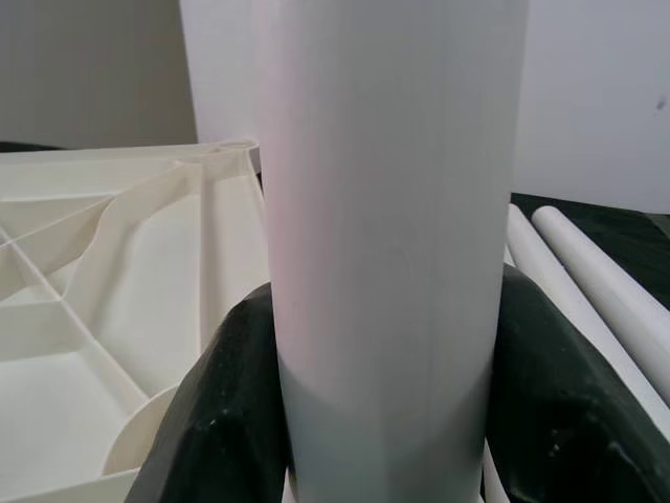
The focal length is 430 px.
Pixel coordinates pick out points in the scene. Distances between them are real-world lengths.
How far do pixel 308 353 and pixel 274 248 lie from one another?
0.016 m

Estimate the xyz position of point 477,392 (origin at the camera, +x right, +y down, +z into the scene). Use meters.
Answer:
(0.022, 0.023, 0.065)

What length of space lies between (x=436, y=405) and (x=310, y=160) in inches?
1.54

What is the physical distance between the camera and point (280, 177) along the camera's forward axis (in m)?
0.061

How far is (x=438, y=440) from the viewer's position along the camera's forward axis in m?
0.064

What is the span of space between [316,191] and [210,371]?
0.030 m

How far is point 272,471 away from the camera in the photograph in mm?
65

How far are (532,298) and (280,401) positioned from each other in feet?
0.146

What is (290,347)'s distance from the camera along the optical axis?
64mm

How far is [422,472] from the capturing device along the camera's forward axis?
6.5 centimetres

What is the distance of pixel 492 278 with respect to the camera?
2.44 inches

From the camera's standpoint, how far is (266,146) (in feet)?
0.207

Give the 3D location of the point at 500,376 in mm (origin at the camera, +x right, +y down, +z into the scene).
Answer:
(25, 20, 64)

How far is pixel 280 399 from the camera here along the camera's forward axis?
0.069m

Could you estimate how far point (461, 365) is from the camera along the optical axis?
0.202 ft

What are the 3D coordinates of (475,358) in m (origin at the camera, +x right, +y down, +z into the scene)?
(0.021, 0.017, 0.063)
